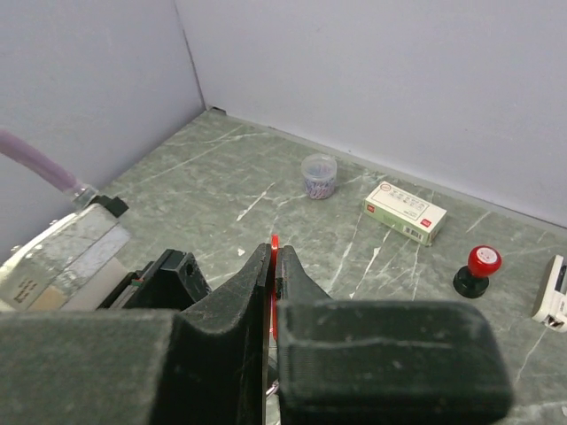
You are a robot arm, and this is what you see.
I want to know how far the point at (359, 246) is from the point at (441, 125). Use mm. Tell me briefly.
Best guess: 233mm.
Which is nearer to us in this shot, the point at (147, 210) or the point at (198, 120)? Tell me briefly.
Looks like the point at (147, 210).
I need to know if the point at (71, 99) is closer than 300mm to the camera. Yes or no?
No
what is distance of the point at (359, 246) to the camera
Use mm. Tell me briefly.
That's 534mm.
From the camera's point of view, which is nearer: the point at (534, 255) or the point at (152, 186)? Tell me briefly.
The point at (534, 255), by the look of it.
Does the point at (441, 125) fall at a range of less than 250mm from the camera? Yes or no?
No
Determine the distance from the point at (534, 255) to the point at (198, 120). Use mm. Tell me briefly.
Just about 690mm.
